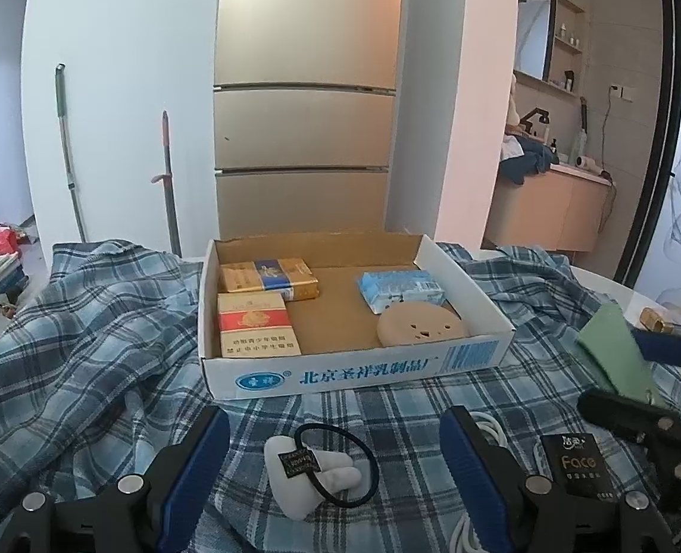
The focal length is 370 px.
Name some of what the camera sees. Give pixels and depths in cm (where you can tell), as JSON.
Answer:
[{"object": "white soft toy", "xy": [300, 478], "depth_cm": 15.7}, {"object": "white cable", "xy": [472, 550]}, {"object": "black Face packet", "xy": [580, 466], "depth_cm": 16.6}, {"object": "black hair tie", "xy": [341, 466]}, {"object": "blue tissue pack", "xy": [398, 291], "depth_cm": 33.2}, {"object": "tray", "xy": [359, 374], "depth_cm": 24.4}]

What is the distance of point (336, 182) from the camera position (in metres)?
1.065

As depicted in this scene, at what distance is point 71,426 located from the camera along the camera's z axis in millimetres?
161

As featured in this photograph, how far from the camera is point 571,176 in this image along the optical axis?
133.5cm

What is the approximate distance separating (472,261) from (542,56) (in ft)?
6.008

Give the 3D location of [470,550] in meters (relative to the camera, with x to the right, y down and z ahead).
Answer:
(0.068, 0.137, 0.139)

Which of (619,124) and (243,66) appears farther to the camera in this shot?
(619,124)

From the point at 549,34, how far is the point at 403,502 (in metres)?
2.188

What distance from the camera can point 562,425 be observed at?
0.736 feet

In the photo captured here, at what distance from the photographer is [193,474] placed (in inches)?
2.88

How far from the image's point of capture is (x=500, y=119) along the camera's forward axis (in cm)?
117.1

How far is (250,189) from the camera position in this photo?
101.0 centimetres

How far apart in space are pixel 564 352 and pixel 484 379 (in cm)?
10.5

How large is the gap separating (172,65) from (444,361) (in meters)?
1.474

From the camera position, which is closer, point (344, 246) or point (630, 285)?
point (344, 246)

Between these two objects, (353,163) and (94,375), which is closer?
(94,375)

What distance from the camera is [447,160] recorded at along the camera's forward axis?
47.49 inches

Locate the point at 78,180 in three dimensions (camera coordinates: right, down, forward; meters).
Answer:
(-1.110, -0.444, 1.239)
